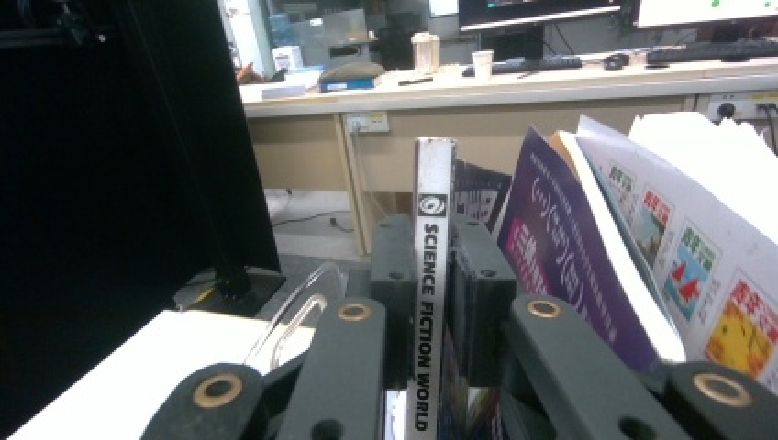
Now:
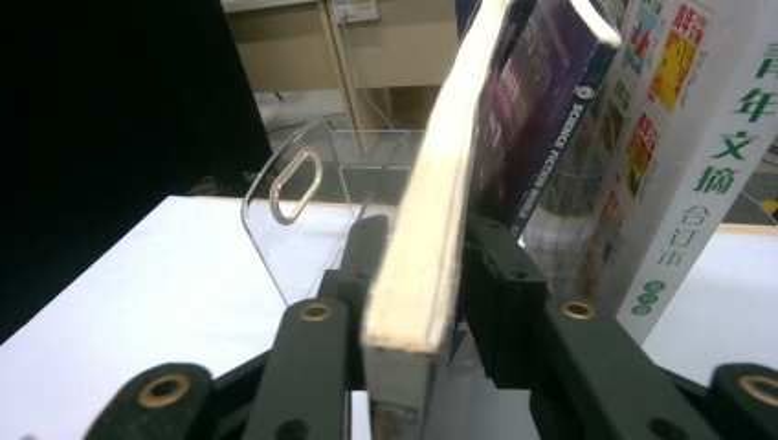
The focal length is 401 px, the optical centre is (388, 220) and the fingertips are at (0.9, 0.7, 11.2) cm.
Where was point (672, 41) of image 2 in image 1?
[732, 312]
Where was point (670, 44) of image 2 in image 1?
[730, 315]
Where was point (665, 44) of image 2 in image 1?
[722, 310]
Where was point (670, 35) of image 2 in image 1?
[729, 304]
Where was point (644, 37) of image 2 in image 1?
[692, 283]
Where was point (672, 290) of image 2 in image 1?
out of view
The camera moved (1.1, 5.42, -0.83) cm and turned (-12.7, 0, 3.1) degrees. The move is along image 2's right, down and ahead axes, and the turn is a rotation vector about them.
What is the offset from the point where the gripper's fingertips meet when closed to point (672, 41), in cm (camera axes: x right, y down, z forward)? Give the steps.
Match in image 1: (732, 312)
Lens distortion: small
Corrected for the turn = (732, 312) rotated by (12.7, 0, -3.1) degrees = (727, 203)
Shift in y = 203 − 41 = 162 px
Pixels from centre = 203 − 220 = -17 px
Depth = (focal length × move down − pixels from centre × move ahead) / shift = (401 × 5.42 − (-17) × (-0.83)) / 162 = (2173.42 − 14.11) / 162 = 2159.31 / 162 = 13.3 cm
Right of the camera = (x − centre x) × depth / focal length = (672 − 388) × 13.3 / 401 = 9.4 cm
Down from the camera = (y − centre y) × depth / focal length = (41 − 220) × 13.3 / 401 = -5.9 cm
From the fingertips = (right, down, depth) − fingertips = (9.4, -5.9, 13.3) − (0.9, 0.7, 11.2) = (8.5, -6.6, 2.1) cm
Is that point where the fingertips would close? no
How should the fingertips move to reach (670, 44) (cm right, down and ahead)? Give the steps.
Match in image 1: (730, 315)
Lens distortion: small
Corrected for the turn = (730, 315) rotated by (12.7, 0, -3.1) degrees = (725, 206)
Shift in y = 206 − 44 = 162 px
Pixels from centre = 206 − 220 = -14 px
Depth = (focal length × move down − pixels from centre × move ahead) / shift = (401 × 5.42 − (-14) × (-0.83)) / 162 = (2173.42 − 11.62) / 162 = 2161.8 / 162 = 13.3 cm
Right of the camera ≈ 9.5 cm
Down from the camera ≈ -5.9 cm
From the fingertips = (right, down, depth) − fingertips = (9.5, -5.9, 13.3) − (0.9, 0.7, 11.2) = (8.6, -6.6, 2.1) cm
Is that point where the fingertips would close? no
